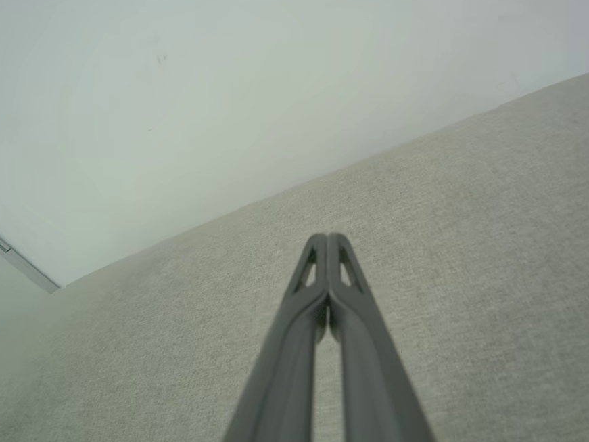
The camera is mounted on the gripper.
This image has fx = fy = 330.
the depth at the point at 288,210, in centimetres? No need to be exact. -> 43 centimetres
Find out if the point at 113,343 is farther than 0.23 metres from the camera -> yes
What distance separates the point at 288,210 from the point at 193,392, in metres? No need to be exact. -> 0.24 metres
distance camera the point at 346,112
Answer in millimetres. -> 606 millimetres
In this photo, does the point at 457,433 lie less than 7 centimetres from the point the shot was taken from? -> no
